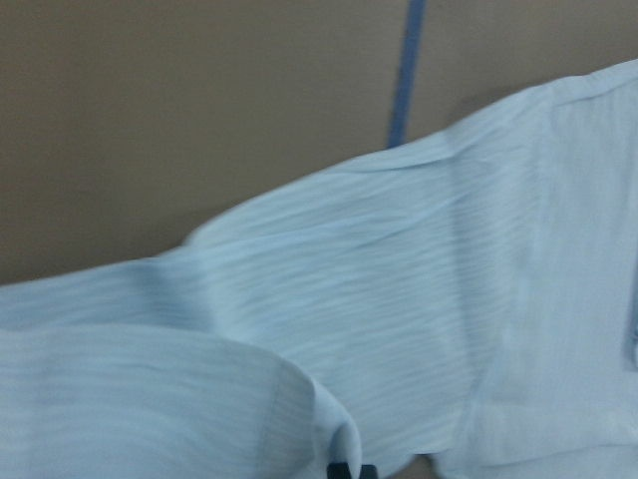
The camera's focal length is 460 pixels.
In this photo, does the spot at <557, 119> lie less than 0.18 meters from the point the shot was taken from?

nope

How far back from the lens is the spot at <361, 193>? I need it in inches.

9.4 inches

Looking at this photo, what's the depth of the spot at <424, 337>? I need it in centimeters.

25.0 centimeters

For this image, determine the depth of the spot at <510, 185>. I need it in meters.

0.275 meters

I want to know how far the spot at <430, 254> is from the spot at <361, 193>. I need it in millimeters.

53 millimeters

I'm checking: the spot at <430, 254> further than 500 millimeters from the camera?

nope

